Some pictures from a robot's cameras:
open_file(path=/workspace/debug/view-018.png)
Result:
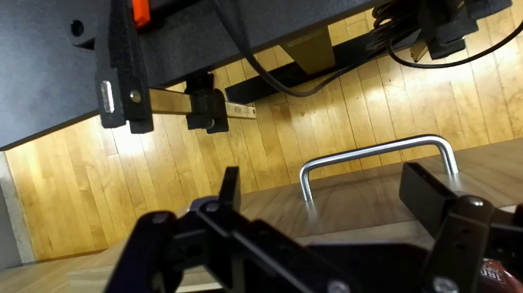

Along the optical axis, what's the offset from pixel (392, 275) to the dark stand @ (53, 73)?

About 5.7 in further away.

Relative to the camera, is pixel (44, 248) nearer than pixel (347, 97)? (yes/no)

No.

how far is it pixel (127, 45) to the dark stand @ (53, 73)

Roughly 4.0 in.

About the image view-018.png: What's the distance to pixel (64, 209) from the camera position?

47.4 in.

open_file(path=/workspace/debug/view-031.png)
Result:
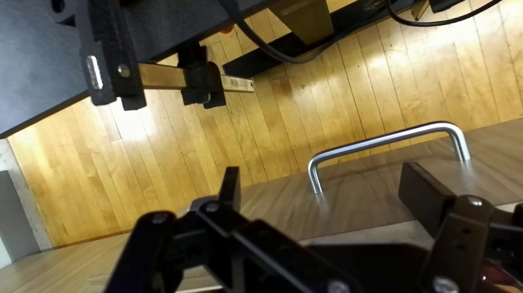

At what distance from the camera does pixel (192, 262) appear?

I'd estimate 4.6 in.

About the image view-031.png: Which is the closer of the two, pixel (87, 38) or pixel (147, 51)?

That would be pixel (87, 38).

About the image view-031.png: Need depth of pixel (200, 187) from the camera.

It's 42.6 in away.

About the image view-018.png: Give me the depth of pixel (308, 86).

That's 36.2 in.

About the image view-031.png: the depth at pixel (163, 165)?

I'd say 43.3 in.

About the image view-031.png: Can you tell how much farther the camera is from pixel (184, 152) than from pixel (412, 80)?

8.6 in farther.

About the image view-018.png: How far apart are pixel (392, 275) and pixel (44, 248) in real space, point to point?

Close to 60.9 in.

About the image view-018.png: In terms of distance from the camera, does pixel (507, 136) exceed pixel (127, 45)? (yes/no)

Yes.

